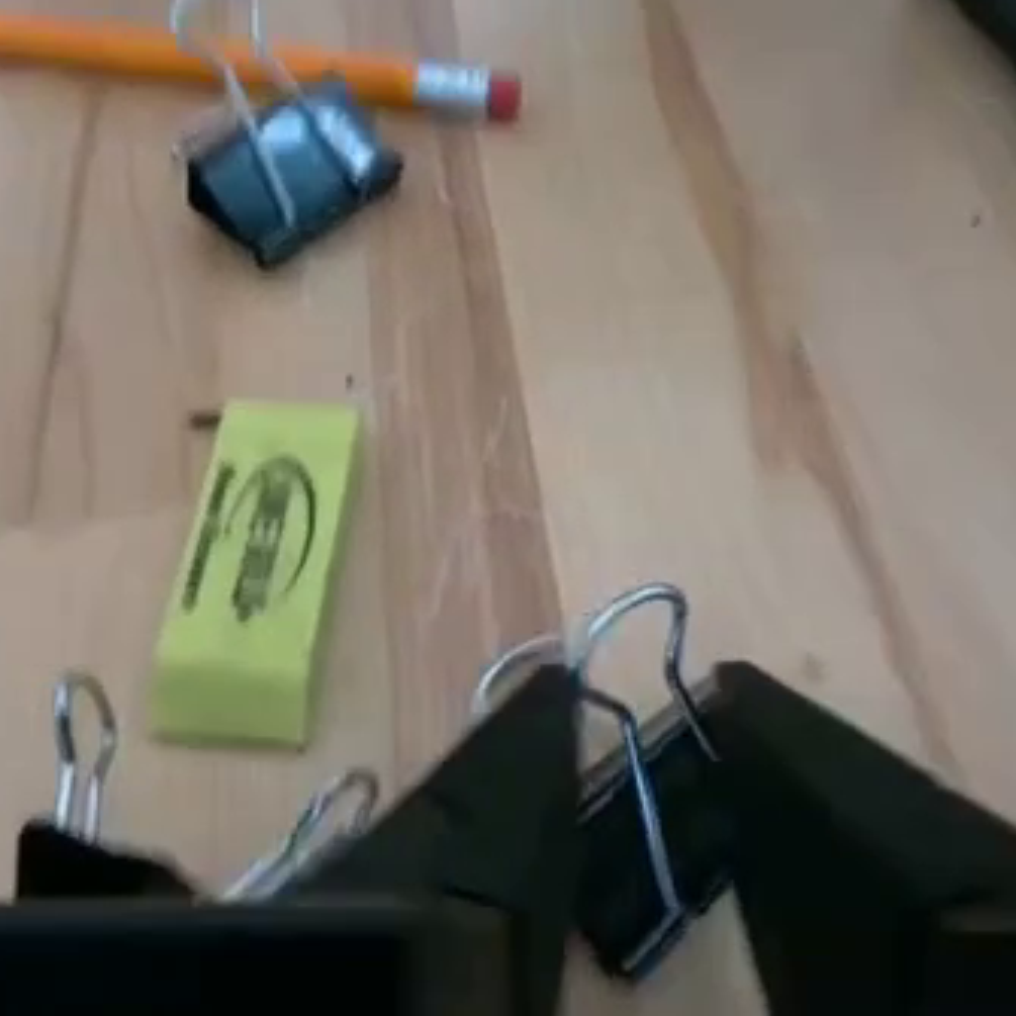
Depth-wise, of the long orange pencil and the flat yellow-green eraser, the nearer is the flat yellow-green eraser.
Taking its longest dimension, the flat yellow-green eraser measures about 5 centimetres.
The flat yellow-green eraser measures 2 centimetres across.
